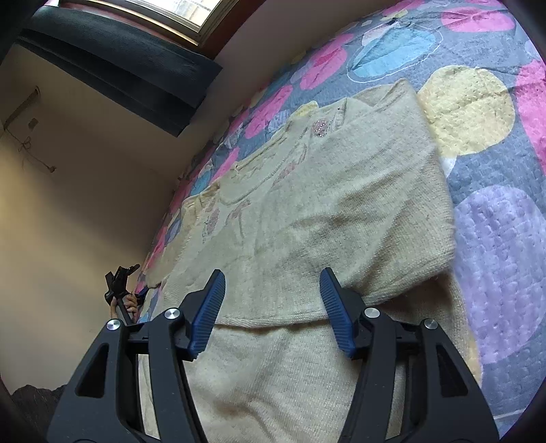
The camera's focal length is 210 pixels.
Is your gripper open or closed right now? Your gripper is open.
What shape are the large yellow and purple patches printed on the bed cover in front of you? Round or oval spots
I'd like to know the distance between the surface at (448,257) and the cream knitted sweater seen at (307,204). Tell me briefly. 0.111 m
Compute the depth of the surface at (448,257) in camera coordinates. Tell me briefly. Approximately 0.061 m.
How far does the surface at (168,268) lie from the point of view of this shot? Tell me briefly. Roughly 0.450 m from the viewpoint.
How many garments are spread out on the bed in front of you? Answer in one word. One
